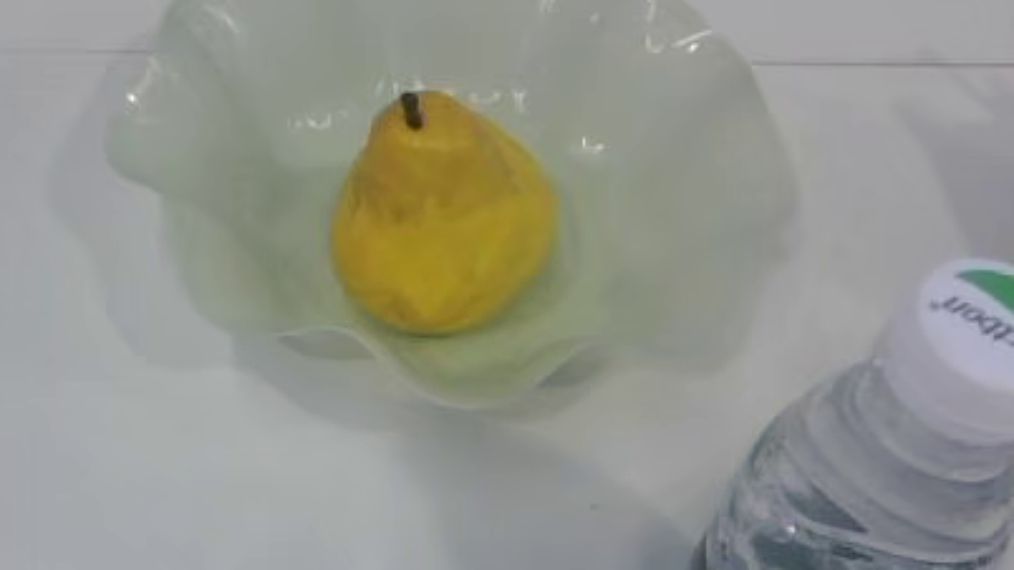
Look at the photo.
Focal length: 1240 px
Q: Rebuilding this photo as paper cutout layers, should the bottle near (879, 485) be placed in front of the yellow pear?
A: Yes
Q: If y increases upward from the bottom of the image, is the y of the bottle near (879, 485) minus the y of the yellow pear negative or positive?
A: Negative
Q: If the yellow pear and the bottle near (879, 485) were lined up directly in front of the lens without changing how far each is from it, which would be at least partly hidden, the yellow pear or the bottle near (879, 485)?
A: The yellow pear
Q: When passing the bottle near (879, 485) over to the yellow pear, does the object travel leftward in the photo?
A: Yes
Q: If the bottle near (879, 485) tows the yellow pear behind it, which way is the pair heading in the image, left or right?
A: Right
